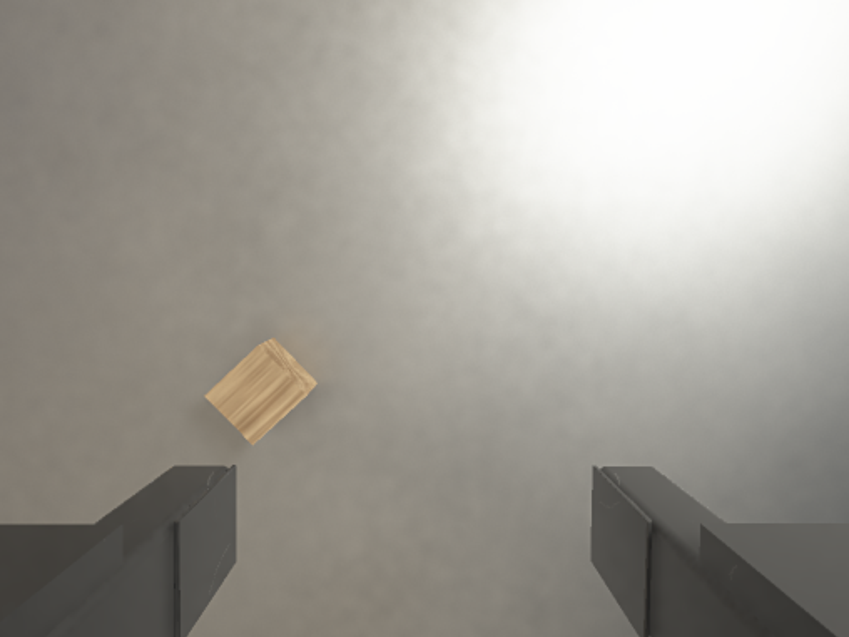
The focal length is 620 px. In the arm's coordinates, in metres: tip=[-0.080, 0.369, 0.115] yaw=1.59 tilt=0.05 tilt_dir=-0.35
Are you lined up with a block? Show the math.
Block: pixel (261, 390)
Spot straight below the gripper: (421, 391)
Error right in the picture ≈ -0.061 m
Error up in the picture ≈ 0.005 m
Picture right, in the arm's axes = (cos(yaw), sin(yaw)) = (cos(1.59), sin(1.59)) = (-0.019, 1.000)
Picture up, in the arm's axes = (-sin(yaw), cos(yaw)) = (-1.000, -0.019)
Move = error right × picture right + error up × picture up = -0.061 × (-0.019, 1.000) + 0.005 × (-1.000, -0.019) = (-0.004, -0.061) m
New position = tip + move = (-0.080, 0.369) + (-0.004, -0.061) = (-0.084, 0.308) m
Length of the move = √((-0.004)² + (-0.061)²) = 0.061 m
Lined up (within 0.02 m)? 0.061 ≥ 0.02, so no
